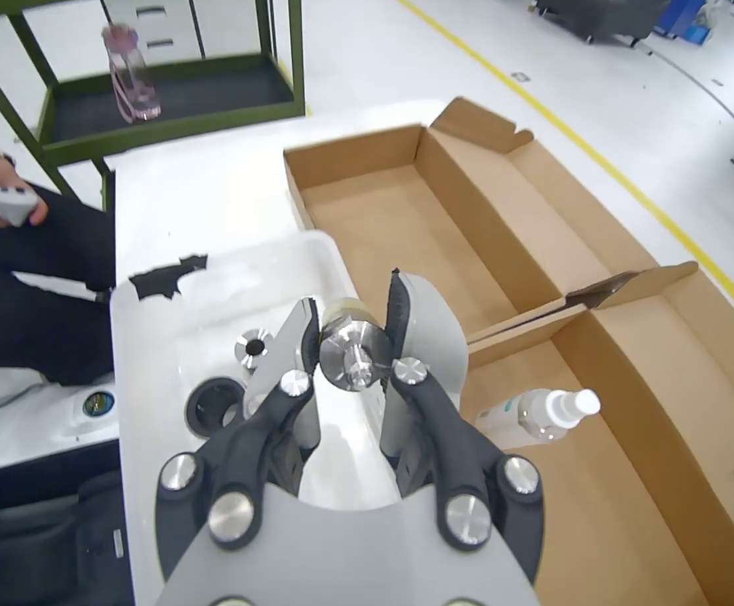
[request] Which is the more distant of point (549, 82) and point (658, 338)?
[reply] Comparing point (549, 82) with point (658, 338), the object at greater depth is point (549, 82).
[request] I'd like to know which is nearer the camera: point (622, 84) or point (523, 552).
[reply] Point (622, 84) and point (523, 552) differ in depth, and the closer of them is point (523, 552).
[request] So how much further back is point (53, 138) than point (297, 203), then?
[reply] Measured from the camera, point (53, 138) sits behind point (297, 203) by 311 mm.
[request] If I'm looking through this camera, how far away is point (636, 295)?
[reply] In camera coordinates, point (636, 295) has a depth of 349 mm.
